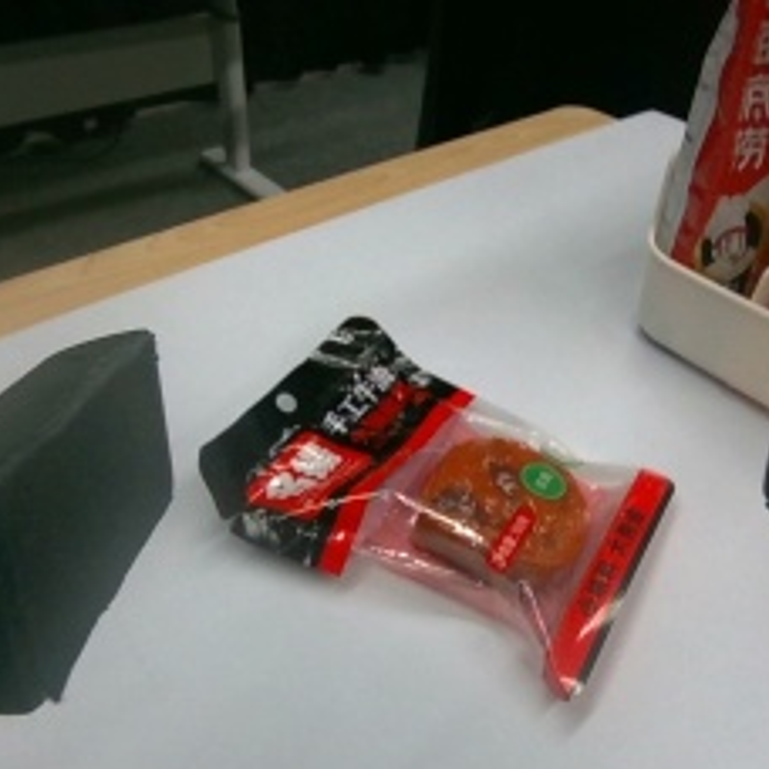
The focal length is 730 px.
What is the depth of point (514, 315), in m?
0.382
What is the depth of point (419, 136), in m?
1.576
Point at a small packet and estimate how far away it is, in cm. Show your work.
Location: (369, 463)
Edge pixels: (258, 405), (626, 589)
Size in pixels = √((626 − 258)² + (589 − 405)²) = 411 px
Physical size ≈ 15.2 cm
Distance from the camera = focal length × physical size / size in pixels = 730 × 15.2 / 411 = 27.0 cm
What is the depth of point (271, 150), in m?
1.996
